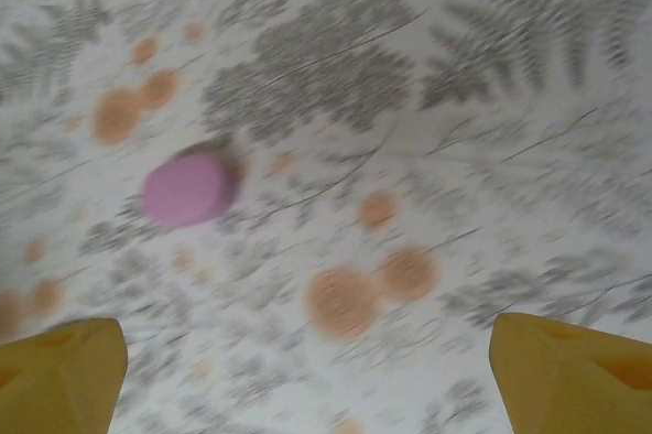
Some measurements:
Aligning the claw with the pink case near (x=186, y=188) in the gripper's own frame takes 3 inches to the left and 2 inches down.
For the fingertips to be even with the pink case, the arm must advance 6 inches.
